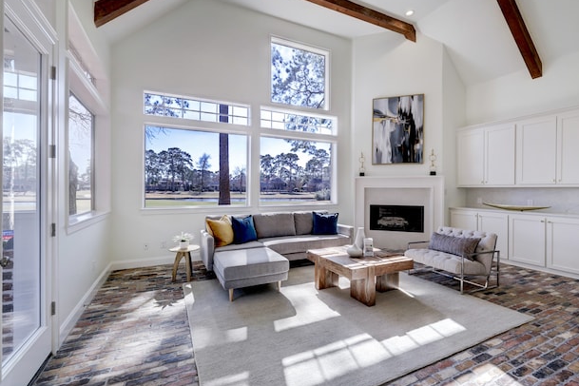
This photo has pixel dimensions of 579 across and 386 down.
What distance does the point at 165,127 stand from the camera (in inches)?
184

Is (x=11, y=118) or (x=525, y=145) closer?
(x=11, y=118)

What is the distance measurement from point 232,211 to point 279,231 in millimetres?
1022

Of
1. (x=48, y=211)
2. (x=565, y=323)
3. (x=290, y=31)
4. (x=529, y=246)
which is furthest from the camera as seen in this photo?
(x=290, y=31)

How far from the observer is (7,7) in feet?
4.97

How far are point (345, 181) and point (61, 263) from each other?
5130 millimetres

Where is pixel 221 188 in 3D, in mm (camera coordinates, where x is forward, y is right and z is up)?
(5156, -1287, 84)

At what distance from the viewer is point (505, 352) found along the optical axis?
2.20m

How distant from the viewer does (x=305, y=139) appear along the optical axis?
5886 millimetres

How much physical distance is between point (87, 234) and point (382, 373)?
10.8ft

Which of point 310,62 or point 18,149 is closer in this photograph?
point 18,149

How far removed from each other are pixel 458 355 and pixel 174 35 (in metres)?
5.65

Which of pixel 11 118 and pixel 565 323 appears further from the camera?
pixel 565 323

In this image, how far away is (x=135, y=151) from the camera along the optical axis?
442 centimetres

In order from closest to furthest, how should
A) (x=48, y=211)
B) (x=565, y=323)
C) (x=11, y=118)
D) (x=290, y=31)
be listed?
(x=11, y=118) < (x=48, y=211) < (x=565, y=323) < (x=290, y=31)

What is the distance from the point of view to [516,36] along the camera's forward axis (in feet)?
14.6

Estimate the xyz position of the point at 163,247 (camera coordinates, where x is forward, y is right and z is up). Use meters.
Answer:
(4.60, -2.12, -0.91)

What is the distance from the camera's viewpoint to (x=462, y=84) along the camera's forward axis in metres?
5.83

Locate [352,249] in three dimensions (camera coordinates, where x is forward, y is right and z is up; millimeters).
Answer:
(3448, 780, -702)

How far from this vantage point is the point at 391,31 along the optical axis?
583 cm

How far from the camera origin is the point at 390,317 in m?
2.78

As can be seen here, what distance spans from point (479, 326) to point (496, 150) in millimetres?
3798

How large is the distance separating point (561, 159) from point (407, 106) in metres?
2.58
